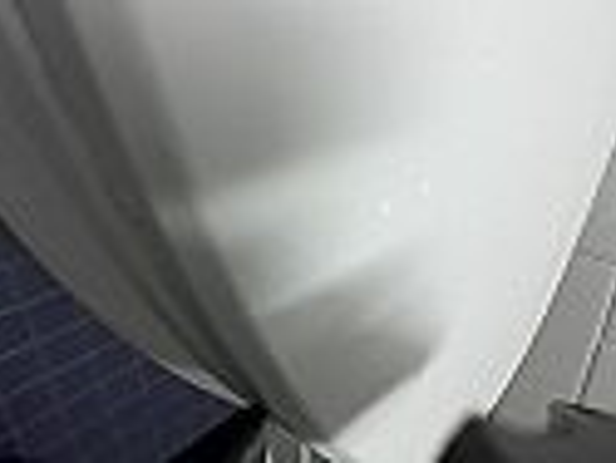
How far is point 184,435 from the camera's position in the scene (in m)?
0.75

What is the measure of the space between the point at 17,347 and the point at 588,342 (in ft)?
2.01

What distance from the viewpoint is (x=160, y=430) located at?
70.4 centimetres

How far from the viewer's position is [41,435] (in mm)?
565

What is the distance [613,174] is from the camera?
356mm

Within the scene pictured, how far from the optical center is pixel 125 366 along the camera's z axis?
0.63 metres

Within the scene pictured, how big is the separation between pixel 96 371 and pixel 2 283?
0.18 metres

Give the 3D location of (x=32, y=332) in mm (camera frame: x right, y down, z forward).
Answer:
(-321, 118, 522)

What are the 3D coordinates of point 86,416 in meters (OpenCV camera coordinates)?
(-0.301, 0.251, 0.603)

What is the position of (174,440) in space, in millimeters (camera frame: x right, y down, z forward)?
(-221, 348, 732)

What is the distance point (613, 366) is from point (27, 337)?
0.62 m

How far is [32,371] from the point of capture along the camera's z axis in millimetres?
534

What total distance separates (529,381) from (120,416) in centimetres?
55.2

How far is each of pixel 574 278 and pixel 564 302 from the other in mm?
28

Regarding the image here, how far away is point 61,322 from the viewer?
545 millimetres

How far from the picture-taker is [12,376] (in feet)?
1.71

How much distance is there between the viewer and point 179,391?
711mm
